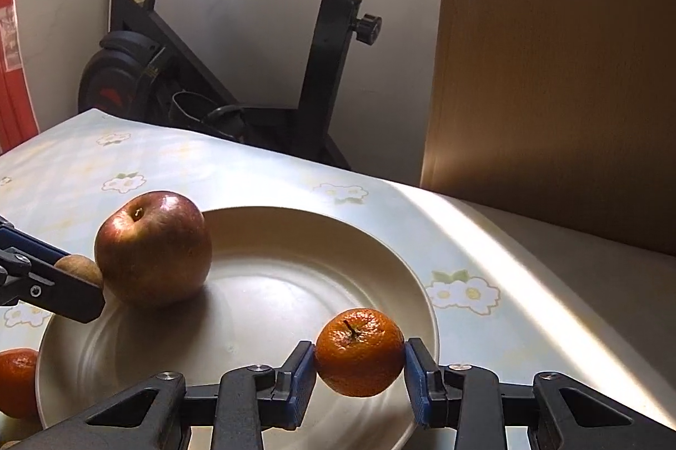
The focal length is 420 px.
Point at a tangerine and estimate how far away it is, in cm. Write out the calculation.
Pixel: (358, 353)
Edge pixels: (315, 352), (404, 352)
Size in the image = 404 - 315 = 89 px
Physical size ~ 2.7 cm
Depth = focal length * physical size / size in the image = 420 * 2.7 / 89 = 12.7 cm
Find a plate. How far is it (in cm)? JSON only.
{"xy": [284, 271], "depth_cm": 24.0}
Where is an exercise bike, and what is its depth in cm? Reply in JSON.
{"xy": [143, 75], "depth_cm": 79.5}
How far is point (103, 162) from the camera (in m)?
0.372
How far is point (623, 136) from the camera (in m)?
0.278
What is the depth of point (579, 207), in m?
0.327
